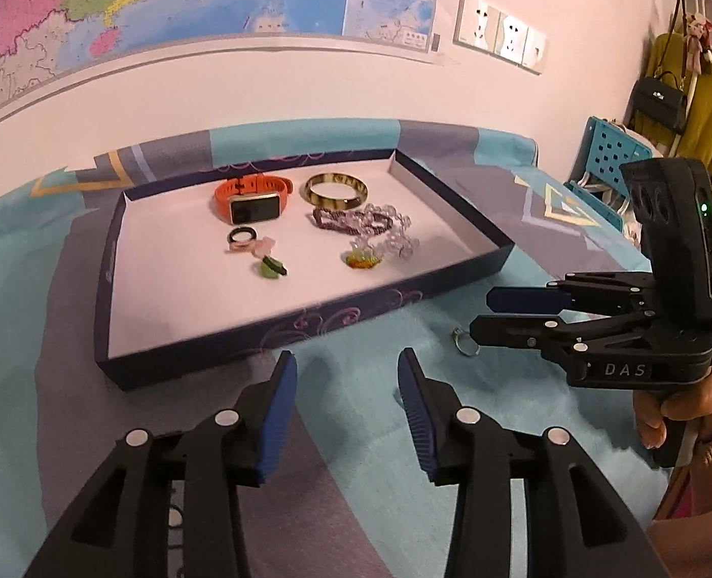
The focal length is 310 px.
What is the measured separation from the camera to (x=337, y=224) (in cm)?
25.3

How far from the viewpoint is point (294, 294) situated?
0.20m

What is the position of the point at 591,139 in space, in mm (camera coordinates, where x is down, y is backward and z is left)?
(-421, -626, -683)

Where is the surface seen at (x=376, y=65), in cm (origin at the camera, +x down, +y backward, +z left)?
(-29.0, -33.0, -2.9)

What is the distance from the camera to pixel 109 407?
123mm

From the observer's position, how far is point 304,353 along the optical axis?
0.573 ft

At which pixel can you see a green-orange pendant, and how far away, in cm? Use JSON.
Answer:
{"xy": [363, 258], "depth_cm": 22.5}

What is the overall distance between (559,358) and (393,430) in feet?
0.30

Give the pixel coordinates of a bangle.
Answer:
(337, 190)

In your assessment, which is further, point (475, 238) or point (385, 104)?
point (385, 104)

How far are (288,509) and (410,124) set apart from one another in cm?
45.7

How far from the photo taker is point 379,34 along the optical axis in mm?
298

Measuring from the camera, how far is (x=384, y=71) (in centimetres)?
34.1

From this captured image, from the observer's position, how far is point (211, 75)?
25.5 centimetres

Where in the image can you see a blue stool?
[607, 154]

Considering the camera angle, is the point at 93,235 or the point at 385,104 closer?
the point at 93,235

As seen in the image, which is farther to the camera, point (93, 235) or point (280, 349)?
point (93, 235)

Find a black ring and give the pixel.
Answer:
(241,235)

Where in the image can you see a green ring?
(273, 268)

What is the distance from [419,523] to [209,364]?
0.445 feet

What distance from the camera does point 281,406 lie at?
0.09 m

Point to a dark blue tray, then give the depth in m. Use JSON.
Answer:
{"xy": [292, 329], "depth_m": 0.165}

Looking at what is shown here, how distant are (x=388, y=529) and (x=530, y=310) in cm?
16.1
